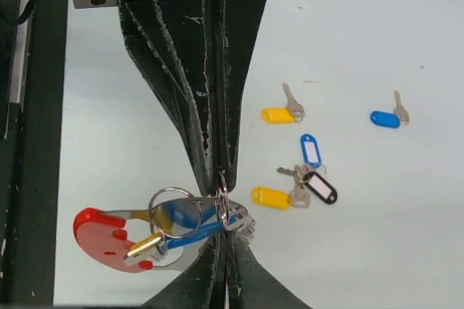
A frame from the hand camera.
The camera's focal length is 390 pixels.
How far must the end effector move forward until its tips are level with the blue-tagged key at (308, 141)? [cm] 27.9
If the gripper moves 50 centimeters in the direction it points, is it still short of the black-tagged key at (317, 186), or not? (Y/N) N
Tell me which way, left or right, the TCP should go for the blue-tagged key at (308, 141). right
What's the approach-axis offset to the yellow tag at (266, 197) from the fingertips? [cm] 19.3
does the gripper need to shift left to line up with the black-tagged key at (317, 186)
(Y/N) N
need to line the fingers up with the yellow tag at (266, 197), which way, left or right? right
